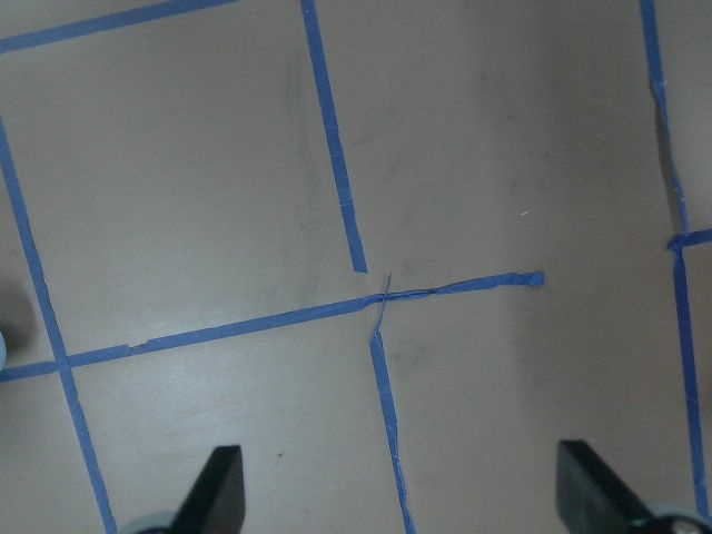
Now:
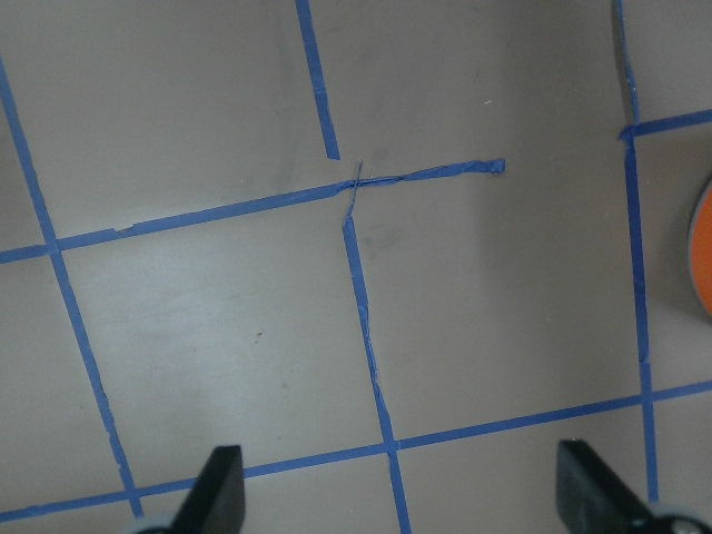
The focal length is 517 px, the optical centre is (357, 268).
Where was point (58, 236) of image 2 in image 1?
[68, 352]
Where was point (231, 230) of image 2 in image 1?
[251, 346]
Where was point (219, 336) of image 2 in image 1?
hidden
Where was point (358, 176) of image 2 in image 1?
[387, 289]
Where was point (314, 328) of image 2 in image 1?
[338, 449]
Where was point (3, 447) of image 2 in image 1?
out of view
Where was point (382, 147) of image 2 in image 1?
[412, 260]
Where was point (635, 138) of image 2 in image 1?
[684, 248]
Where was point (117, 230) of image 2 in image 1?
[130, 347]
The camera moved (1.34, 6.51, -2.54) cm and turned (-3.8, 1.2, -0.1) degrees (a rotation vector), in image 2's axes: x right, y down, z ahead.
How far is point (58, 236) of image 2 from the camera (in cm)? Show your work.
Same point in image 1: (68, 352)
Lens distortion: small
Without the rotation = (68, 352) rotated by (3.8, -1.2, 0.1) degrees = (56, 317)
Disparity in y = 317 - 236 = 81 px
Pixels from centre = 317 - 268 = 49 px
Depth = (focal length * move down - pixels from centre * move ahead) / disparity = (517 * 6.51 - 49 * (-2.54)) / 81 = (3365.67 - (-124.46)) / 81 = 3490.13 / 81 = 43.1 cm
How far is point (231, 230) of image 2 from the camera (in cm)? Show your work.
Same point in image 1: (251, 346)
Lens distortion: small
Without the rotation = (251, 346) rotated by (3.8, -1.2, 0.1) degrees = (240, 311)
Disparity in y = 311 - 230 = 81 px
Pixels from centre = 311 - 268 = 43 px
Depth = (focal length * move down - pixels from centre * move ahead) / disparity = (517 * 6.51 - 43 * (-2.54)) / 81 = (3365.67 - (-109.22)) / 81 = 3474.89 / 81 = 42.9 cm
